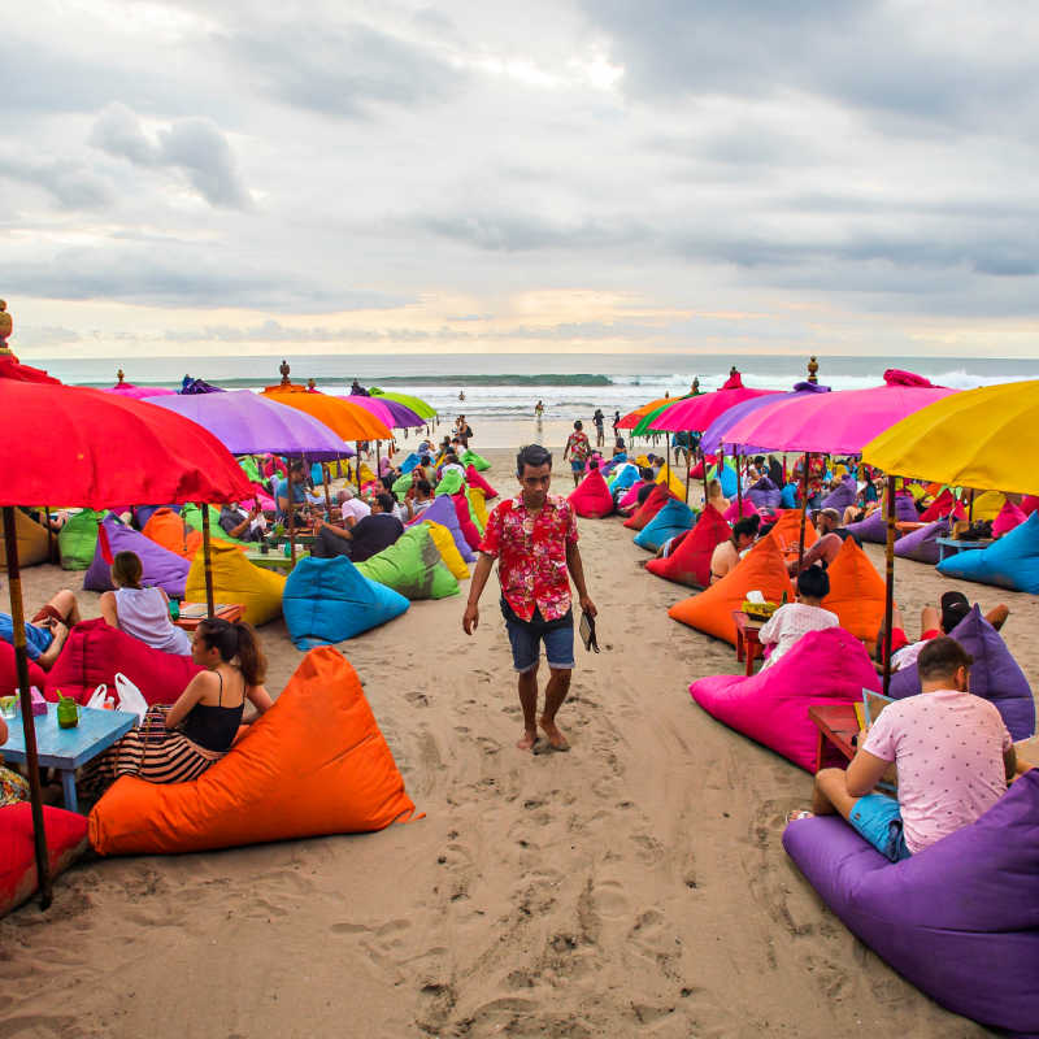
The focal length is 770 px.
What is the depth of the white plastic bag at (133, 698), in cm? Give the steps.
Edge pixels: (116, 674), (140, 724)
True size ≈ 26.8 cm
Apparent size = √((140 − 116)² + (724 − 674)²) = 55 px
Depth = focal length × true size / apparent size = 770 × 26.8 / 55 = 375.2 cm
